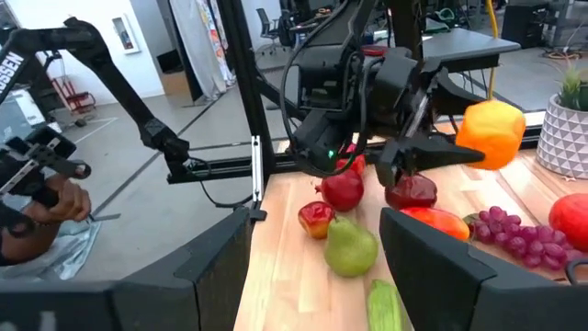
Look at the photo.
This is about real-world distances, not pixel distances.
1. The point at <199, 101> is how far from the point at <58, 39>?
Close to 4366 mm.
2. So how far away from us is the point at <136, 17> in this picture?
Around 4762 mm.
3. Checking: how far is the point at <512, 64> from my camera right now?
3708 mm.
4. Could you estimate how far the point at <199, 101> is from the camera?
Estimated at 4729 mm.
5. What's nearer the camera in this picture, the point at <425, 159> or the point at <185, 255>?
Pretty sure it's the point at <185, 255>.
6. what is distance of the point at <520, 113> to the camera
The point at <520, 113> sits about 313 mm away.
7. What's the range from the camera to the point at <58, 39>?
I'd say 560 mm.
